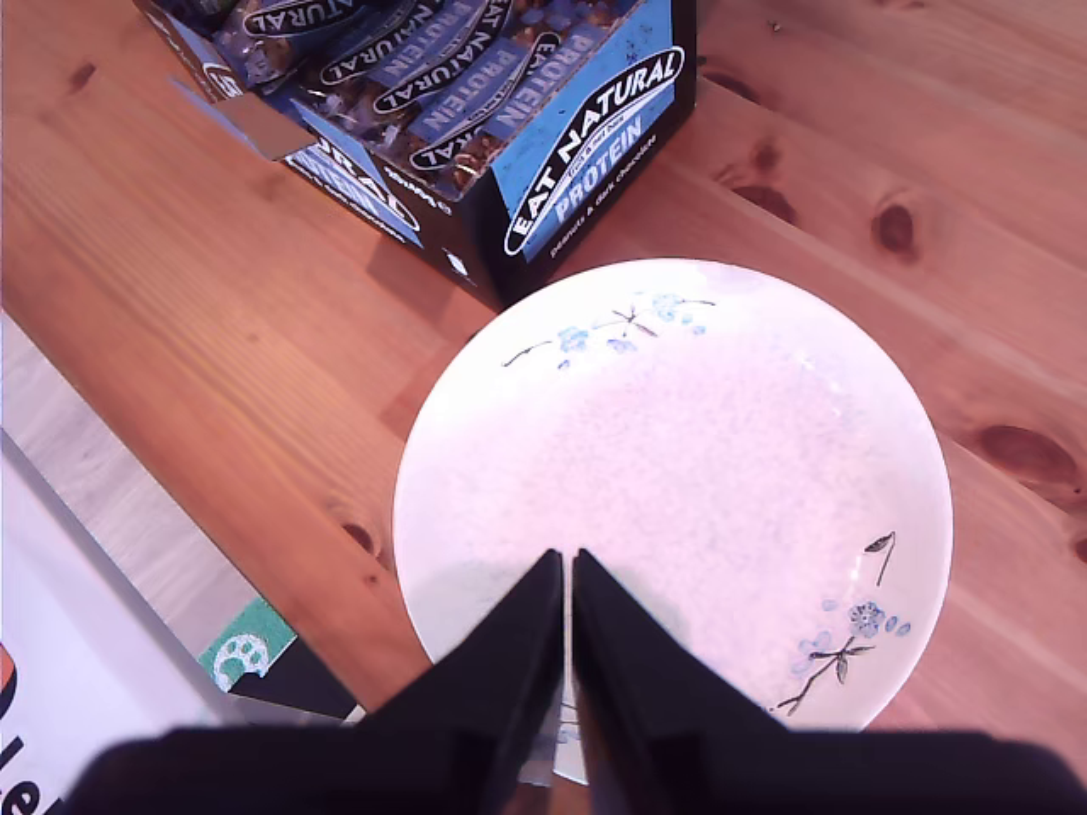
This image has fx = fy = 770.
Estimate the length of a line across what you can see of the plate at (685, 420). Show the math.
Physical size ~ 19.2 cm
Edges: (413, 431), (952, 532)
Size in pixels = sqrt((952 - 413)**2 + (532 - 431)**2) = 548 px
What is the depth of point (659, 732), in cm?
7.5
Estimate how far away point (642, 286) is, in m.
0.310
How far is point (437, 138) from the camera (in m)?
0.344
